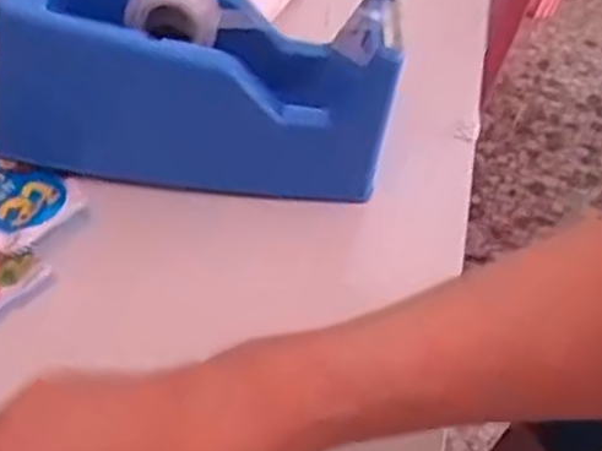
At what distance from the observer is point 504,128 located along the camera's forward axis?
1.54 meters

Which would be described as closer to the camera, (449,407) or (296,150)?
(449,407)

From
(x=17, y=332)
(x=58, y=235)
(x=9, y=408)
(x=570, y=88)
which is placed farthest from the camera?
(x=570, y=88)

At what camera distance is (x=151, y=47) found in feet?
1.34

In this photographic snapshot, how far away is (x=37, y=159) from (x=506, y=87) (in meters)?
1.28

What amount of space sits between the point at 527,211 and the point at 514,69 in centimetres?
33.4

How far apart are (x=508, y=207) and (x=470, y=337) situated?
1.13 metres

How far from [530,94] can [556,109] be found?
0.05m

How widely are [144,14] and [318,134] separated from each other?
0.10m

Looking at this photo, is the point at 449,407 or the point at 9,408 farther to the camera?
the point at 449,407

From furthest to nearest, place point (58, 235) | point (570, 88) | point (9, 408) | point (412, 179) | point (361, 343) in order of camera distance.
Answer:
point (570, 88) → point (412, 179) → point (58, 235) → point (361, 343) → point (9, 408)

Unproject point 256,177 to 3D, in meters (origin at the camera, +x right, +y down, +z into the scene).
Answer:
(-0.024, -0.025, 0.468)

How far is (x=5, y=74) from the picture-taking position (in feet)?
1.37

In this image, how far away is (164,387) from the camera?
29.7cm

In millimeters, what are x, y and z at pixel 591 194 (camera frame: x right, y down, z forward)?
(457, -48, 1456)

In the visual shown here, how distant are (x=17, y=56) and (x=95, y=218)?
9.0cm

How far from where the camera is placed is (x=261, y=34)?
0.46m

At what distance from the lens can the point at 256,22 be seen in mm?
456

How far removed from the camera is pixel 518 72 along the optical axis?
1638 millimetres

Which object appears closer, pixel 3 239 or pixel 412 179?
pixel 3 239

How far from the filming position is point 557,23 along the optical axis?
174.2cm

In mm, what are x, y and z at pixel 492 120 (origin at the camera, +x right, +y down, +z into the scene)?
(319, -175, 1537)

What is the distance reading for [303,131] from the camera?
451 millimetres
